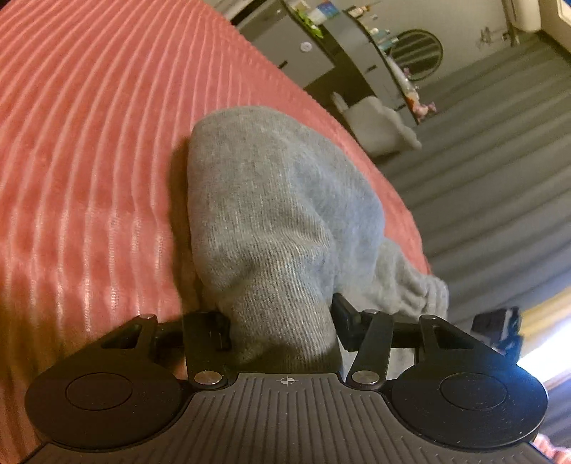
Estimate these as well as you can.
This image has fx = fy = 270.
Q1. Compare the depth of the spot at pixel x=228, y=324 and the spot at pixel x=154, y=137. Which is farther?
A1. spot at pixel x=154, y=137

Q2. Of the spot at pixel x=285, y=71 and the spot at pixel x=346, y=98, which sits deeper in the scene?
A2. spot at pixel x=346, y=98

Q3. Which one is more in the foreground, the spot at pixel x=166, y=212 or the spot at pixel x=513, y=232?
A3. spot at pixel x=166, y=212

Q4. Please estimate how far the spot at pixel x=154, y=137 lies from the spot at pixel x=166, y=212. I need it in cm. Number only.
A4. 5.0

